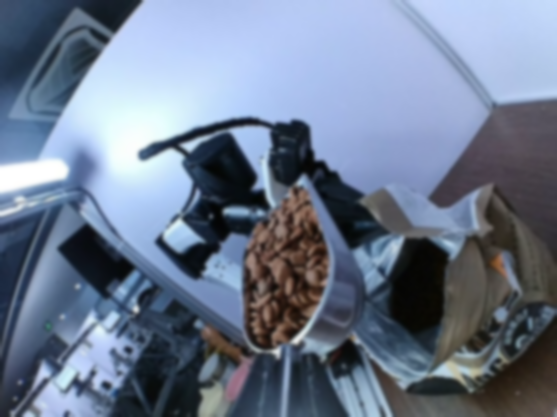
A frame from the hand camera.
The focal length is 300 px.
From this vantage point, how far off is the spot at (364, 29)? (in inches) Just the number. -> 26.5
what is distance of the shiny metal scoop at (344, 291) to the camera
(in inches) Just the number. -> 3.9
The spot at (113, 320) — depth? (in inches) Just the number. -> 140.8
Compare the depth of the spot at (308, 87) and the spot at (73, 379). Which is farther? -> spot at (73, 379)
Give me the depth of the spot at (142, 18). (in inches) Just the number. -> 24.5
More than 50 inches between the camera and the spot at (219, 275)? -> No
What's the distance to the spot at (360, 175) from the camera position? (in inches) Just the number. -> 29.1
